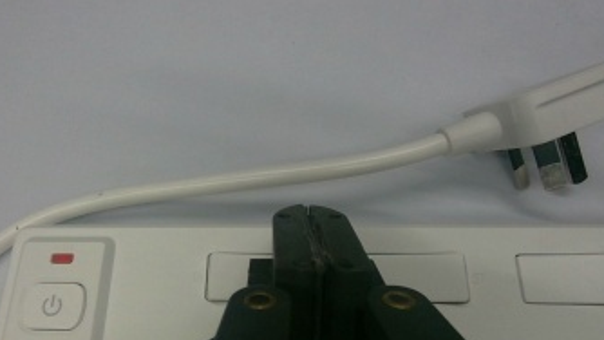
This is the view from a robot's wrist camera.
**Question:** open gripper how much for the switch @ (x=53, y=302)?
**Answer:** around 1.8 cm

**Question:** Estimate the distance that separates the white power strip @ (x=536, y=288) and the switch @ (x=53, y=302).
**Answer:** around 13.5 cm

